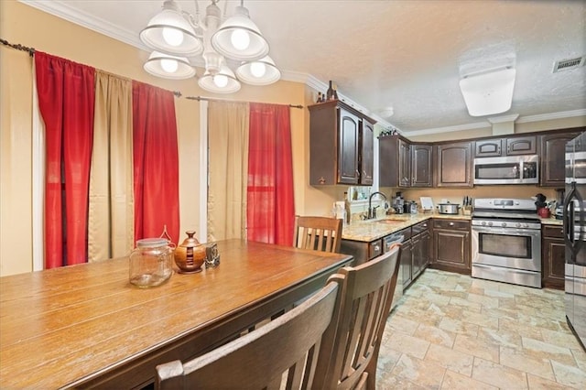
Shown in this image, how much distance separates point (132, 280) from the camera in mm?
1198

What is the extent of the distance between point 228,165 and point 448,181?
3931 mm

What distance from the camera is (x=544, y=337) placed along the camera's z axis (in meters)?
2.31

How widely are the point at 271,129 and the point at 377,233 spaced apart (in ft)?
5.00

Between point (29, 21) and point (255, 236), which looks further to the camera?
point (255, 236)

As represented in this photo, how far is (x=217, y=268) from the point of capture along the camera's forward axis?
147 centimetres

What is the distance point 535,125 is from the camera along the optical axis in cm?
428

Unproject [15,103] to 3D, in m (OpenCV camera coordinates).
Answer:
(-1.72, -0.56, 1.65)

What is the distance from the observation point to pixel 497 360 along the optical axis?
78.8 inches

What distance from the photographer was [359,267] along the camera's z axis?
0.82 m

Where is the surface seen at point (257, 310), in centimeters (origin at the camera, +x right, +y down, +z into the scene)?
(-14, 46, 106)

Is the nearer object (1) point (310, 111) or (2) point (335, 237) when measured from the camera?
(2) point (335, 237)

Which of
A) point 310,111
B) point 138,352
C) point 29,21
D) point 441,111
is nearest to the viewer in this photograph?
point 138,352

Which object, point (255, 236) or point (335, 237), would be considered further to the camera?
point (255, 236)

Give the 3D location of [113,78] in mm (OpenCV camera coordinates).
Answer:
(-1355, -884, 2020)

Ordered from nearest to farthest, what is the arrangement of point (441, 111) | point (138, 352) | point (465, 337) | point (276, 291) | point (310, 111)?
1. point (138, 352)
2. point (276, 291)
3. point (465, 337)
4. point (310, 111)
5. point (441, 111)

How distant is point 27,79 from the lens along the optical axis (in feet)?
5.57

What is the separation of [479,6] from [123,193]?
2.89 meters

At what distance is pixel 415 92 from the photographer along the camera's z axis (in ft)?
11.0

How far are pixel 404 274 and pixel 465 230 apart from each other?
1645mm

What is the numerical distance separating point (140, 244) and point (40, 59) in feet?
4.90

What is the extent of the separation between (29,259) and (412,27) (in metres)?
3.15

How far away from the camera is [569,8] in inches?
71.4
